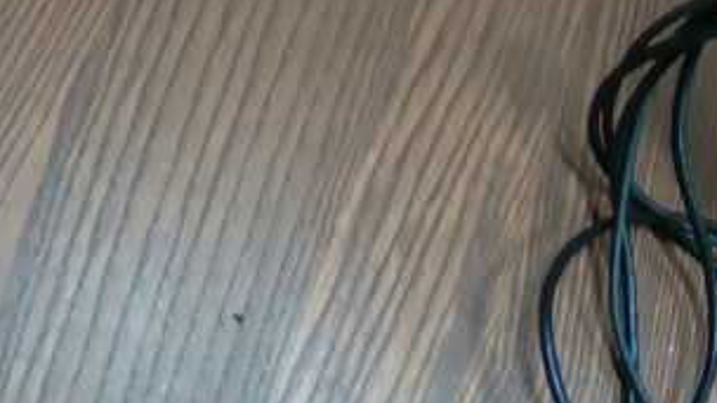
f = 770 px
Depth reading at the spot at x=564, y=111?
341 mm
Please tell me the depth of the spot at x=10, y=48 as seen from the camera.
305 mm
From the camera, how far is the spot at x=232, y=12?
329 mm
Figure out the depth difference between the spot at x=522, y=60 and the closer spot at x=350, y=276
48 mm
